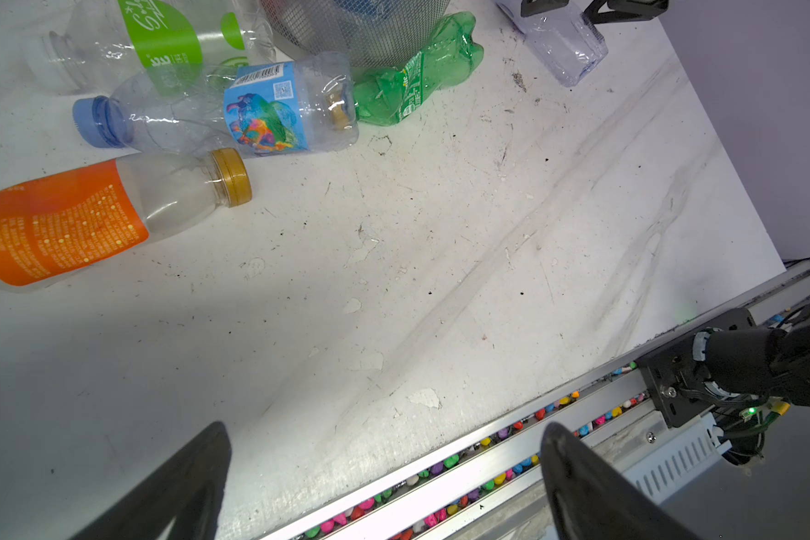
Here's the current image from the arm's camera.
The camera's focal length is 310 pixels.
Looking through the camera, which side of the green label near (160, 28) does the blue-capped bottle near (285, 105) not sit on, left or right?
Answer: Left
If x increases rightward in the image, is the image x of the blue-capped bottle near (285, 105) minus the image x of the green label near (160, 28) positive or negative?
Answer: Positive
